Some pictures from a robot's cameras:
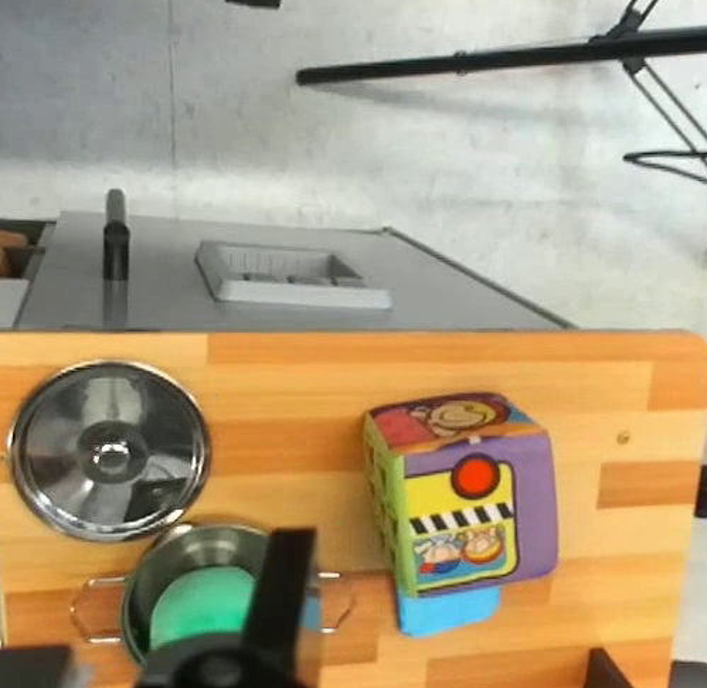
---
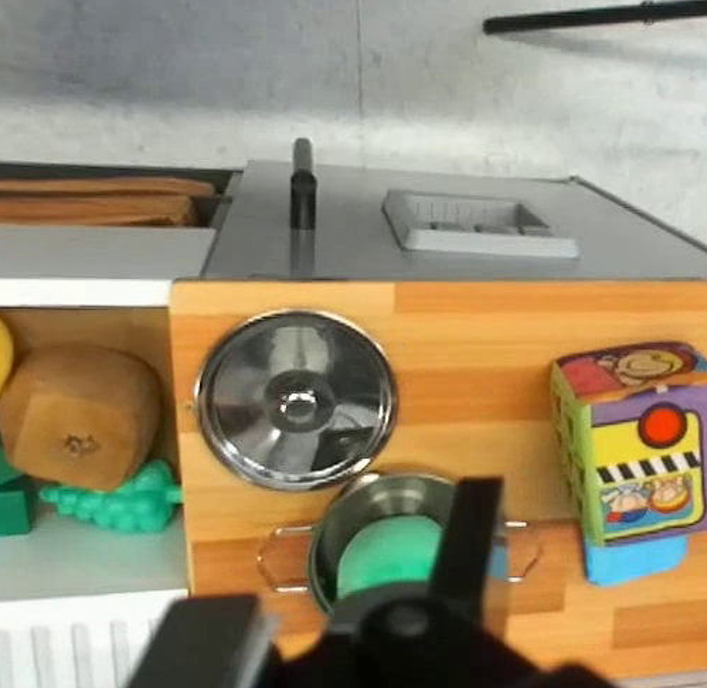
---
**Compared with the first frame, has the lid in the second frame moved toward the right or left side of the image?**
right

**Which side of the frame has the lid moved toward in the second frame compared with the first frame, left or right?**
right

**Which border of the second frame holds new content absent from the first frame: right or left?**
left

